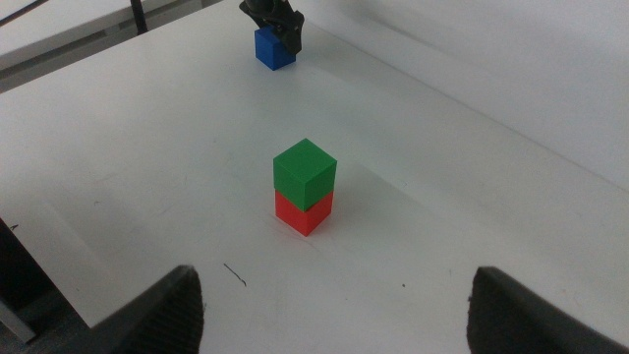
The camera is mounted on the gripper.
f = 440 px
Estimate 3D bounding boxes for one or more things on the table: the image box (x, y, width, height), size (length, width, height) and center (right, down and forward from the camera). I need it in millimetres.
- red cube: [275, 190, 58, 46], [68, 36, 43], [-13, 47, 538] mm

